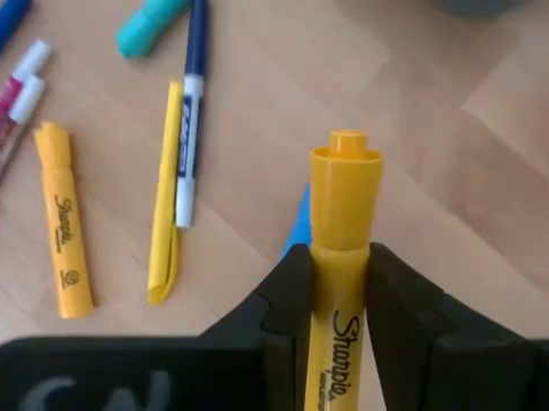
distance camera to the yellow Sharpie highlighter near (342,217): 4 inches
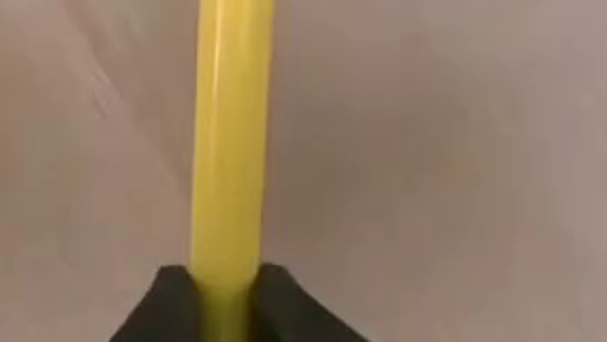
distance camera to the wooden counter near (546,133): 5 inches
